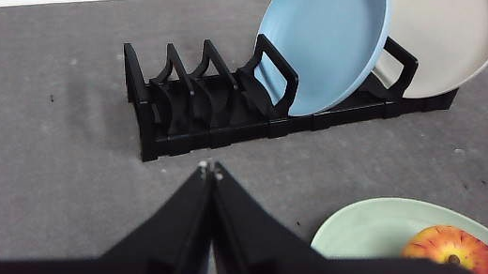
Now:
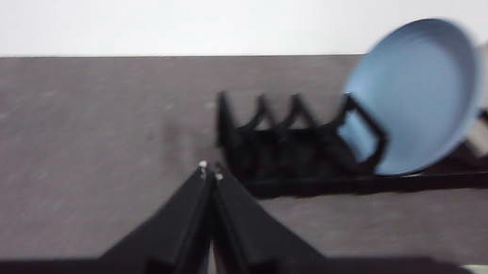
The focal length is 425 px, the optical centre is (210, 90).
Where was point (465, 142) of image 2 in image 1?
[373, 74]
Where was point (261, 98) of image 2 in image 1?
[169, 48]
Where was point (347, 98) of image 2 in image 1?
[261, 38]
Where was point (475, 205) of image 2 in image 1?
[381, 136]
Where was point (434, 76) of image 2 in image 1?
[342, 12]
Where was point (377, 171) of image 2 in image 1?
[291, 112]
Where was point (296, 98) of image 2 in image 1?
[207, 44]
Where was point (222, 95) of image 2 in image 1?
[128, 47]
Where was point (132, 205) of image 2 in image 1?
[34, 177]
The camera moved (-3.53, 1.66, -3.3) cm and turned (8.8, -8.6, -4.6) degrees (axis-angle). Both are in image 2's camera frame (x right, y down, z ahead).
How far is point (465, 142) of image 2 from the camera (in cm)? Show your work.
Same point in image 1: (373, 74)
Lens distortion: small
With the camera's turn undone = (373, 74) rotated by (-8.8, 8.6, 4.6) degrees = (451, 158)
Disparity in y = 158 - 142 = 16 px
Pixels from centre = 158 - 90 = 68 px
Depth = (focal length * move down - pixels from centre * move ahead) / disparity = (425 * 1.66 - 68 * (-3.3)) / 16 = (705.5 - (-224.4)) / 16 = 929.9 / 16 = 58.1 cm
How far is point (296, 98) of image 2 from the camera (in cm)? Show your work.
Same point in image 1: (207, 44)
Lens distortion: small
With the camera's turn undone = (207, 44) rotated by (-8.8, 8.6, 4.6) degrees = (272, 112)
Disparity in x = 272 - 296 = -24 px
Pixels from centre = 272 - 210 = 62 px
Depth = (focal length * move right - pixels from centre * move ahead) / disparity = (425 * (-3.53) - 62 * (-3.3)) / (-24) = (-1500.25 - (-204.6)) / (-24) = -1295.65 / (-24) = 54.0 cm
